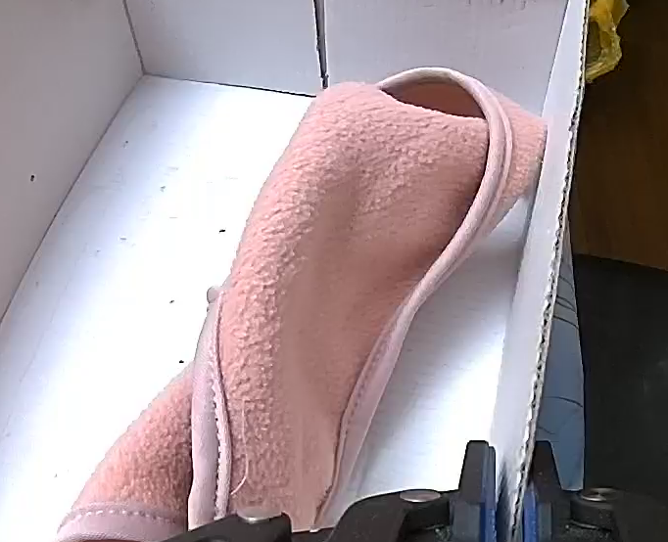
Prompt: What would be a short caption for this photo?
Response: Fleece cloth draped in a white box

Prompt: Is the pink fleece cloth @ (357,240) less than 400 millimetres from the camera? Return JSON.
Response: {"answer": true}

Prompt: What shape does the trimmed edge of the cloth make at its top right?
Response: A curved loop

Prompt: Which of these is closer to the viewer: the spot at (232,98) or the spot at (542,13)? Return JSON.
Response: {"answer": "spot at (542,13)"}

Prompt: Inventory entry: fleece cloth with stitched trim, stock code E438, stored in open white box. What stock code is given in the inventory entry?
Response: E438

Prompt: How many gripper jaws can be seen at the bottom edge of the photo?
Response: Two

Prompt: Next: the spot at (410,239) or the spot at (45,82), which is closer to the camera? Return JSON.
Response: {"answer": "spot at (410,239)"}

